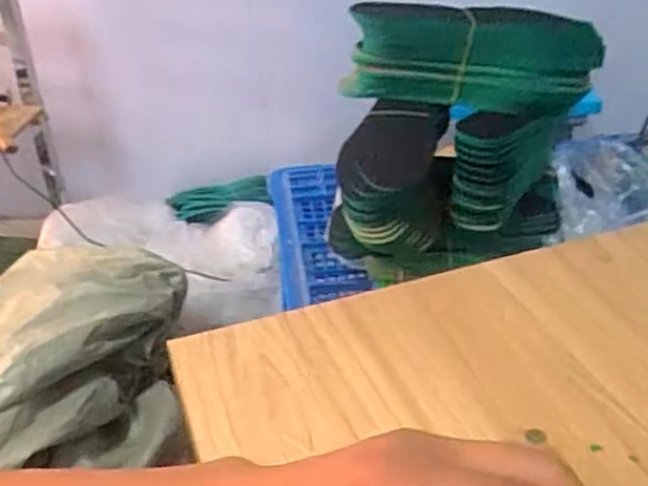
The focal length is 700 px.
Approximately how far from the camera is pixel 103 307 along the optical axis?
1.061 meters

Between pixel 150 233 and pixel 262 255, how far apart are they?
26.8 centimetres

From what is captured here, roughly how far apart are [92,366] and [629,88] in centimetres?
124.1

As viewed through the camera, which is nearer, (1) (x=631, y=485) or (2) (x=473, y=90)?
(1) (x=631, y=485)

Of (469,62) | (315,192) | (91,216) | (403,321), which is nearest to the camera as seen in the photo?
(403,321)

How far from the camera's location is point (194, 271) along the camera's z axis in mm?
1535

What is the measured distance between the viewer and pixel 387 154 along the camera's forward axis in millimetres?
840

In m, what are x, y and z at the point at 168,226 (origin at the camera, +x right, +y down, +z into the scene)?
(-0.357, -0.039, 1.632)

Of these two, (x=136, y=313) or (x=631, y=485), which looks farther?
(x=136, y=313)

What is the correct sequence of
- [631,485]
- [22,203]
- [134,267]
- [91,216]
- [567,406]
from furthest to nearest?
1. [22,203]
2. [91,216]
3. [134,267]
4. [567,406]
5. [631,485]

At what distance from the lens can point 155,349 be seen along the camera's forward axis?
1.178 meters

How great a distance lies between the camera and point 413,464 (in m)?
0.221

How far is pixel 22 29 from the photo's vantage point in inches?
63.67

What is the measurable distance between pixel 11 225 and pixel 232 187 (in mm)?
572

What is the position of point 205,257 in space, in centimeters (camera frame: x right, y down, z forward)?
(-26.1, 3.2, 155.7)

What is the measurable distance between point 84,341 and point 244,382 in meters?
0.689

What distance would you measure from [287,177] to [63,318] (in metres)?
0.382

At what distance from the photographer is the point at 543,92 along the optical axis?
76.2 centimetres

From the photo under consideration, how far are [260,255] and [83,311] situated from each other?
21.77 inches

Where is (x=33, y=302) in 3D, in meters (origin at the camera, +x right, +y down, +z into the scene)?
(-0.435, 0.090, 1.065)

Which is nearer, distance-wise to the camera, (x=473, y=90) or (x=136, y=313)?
(x=473, y=90)

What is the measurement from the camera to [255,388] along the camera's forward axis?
1.271 feet

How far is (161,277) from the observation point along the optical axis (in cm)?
117.5
